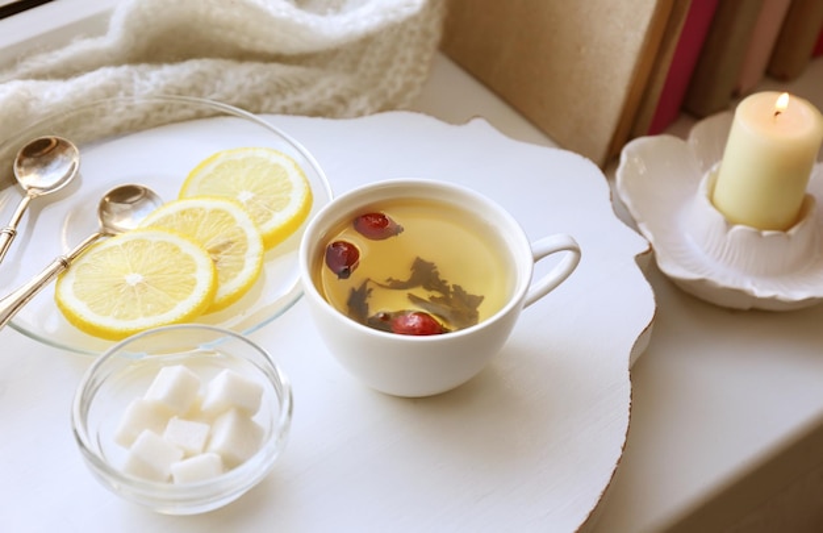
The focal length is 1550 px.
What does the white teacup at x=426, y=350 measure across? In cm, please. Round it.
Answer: 10
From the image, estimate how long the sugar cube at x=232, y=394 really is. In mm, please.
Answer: 22
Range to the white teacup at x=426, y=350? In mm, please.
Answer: 563
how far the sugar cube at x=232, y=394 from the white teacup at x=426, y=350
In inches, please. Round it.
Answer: 3
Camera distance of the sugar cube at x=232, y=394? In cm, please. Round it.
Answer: 58
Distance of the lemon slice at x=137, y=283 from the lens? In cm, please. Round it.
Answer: 62
